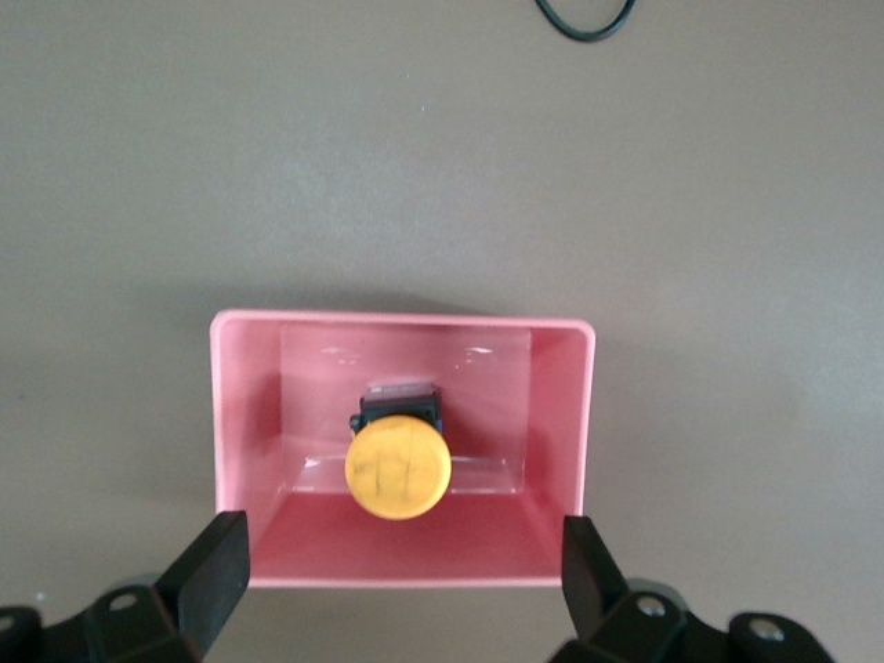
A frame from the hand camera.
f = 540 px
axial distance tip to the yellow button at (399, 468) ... 30 millimetres
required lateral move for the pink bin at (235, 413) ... left
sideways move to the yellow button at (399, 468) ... left 5 millimetres
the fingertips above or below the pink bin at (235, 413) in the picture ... below
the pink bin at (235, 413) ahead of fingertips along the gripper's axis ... 51 millimetres
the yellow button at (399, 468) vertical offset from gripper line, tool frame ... up 8 millimetres
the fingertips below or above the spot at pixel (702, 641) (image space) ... above
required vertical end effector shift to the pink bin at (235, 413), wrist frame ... up 22 millimetres
